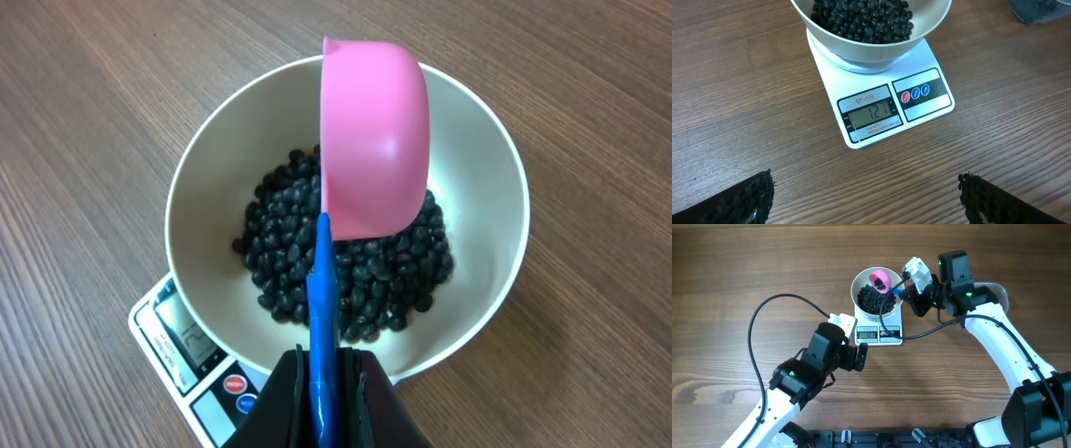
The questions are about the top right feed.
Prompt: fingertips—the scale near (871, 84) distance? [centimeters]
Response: About 17.1 centimeters.

